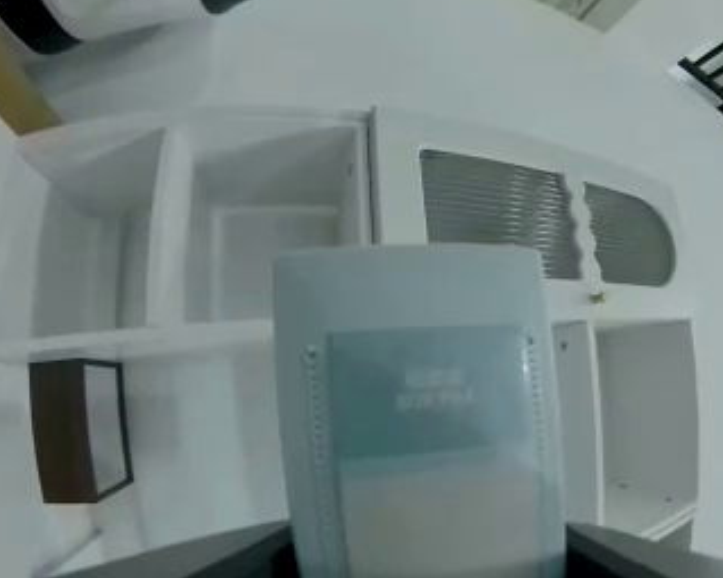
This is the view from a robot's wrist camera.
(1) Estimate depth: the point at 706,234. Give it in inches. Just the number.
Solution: 36.4
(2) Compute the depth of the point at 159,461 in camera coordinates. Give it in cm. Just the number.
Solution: 51.1
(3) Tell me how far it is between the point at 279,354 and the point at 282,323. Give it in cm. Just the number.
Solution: 0.7
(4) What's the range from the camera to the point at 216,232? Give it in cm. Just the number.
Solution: 62.1
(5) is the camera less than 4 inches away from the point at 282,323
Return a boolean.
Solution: true
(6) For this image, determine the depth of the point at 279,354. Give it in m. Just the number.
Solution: 0.070
